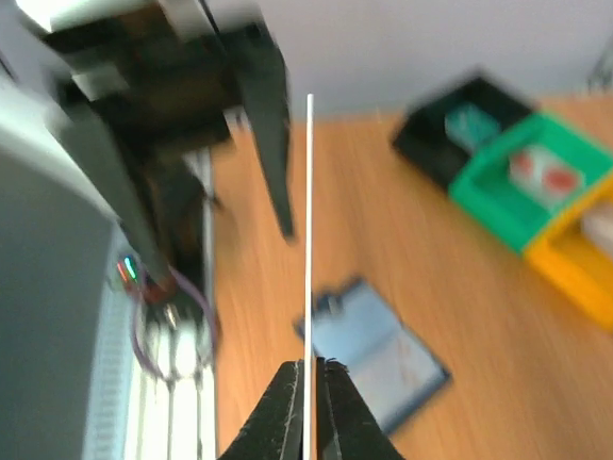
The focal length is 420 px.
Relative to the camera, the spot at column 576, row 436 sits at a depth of 0.41 m.
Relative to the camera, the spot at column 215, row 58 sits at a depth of 0.18 m.
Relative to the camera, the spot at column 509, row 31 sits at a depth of 0.69 m.
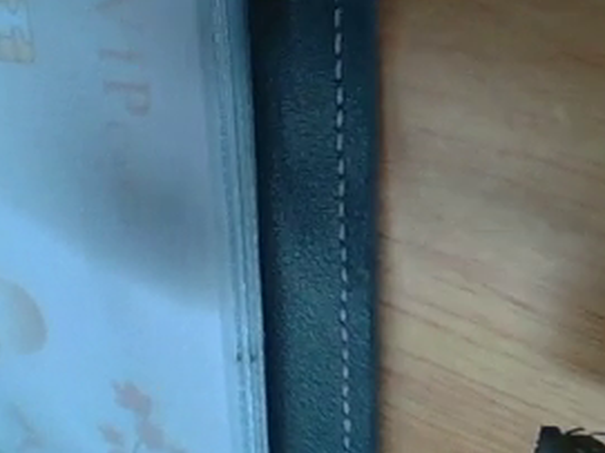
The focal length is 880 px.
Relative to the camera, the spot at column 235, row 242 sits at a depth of 0.11 m.
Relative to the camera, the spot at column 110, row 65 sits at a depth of 0.10 m.
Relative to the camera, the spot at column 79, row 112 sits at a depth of 0.10 m.
